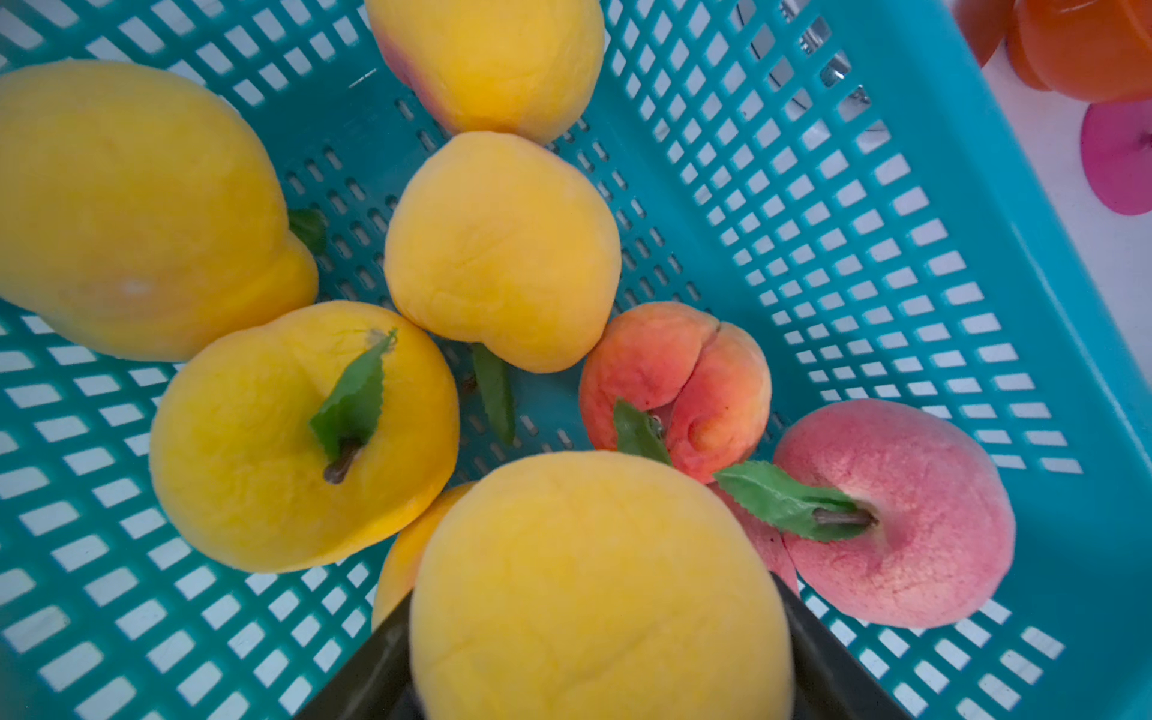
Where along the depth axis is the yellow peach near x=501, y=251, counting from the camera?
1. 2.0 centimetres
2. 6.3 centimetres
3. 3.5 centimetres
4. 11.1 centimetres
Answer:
4
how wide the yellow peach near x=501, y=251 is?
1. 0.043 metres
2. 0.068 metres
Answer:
2
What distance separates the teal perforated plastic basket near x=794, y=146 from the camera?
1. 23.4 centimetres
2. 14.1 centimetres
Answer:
2
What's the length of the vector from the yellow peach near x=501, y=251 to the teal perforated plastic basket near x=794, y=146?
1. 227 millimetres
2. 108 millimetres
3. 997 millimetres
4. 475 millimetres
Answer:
2
